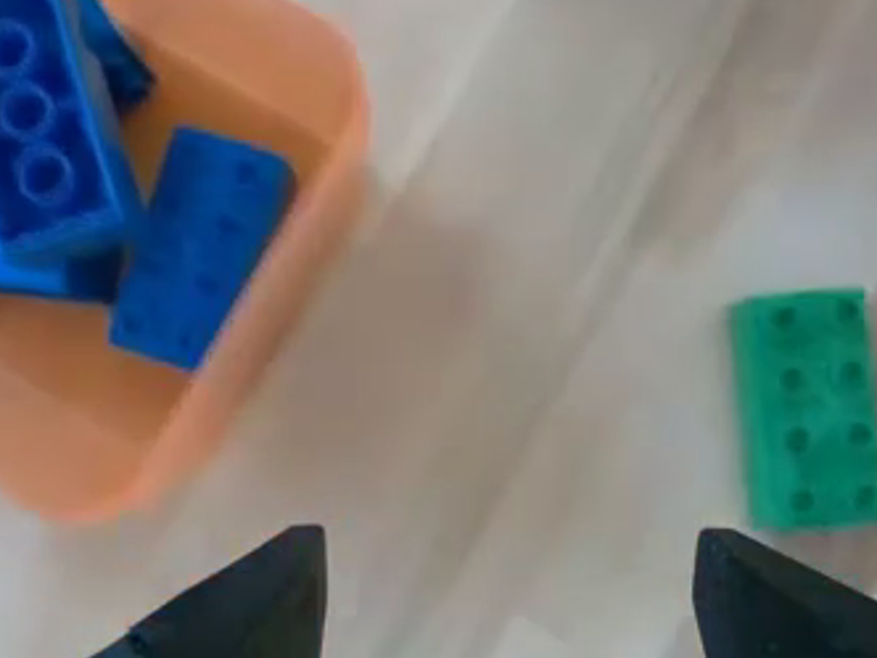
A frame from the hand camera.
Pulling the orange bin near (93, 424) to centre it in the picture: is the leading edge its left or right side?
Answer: right
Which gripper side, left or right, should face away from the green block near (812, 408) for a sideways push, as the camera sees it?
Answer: left
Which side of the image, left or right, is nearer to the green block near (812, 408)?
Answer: right
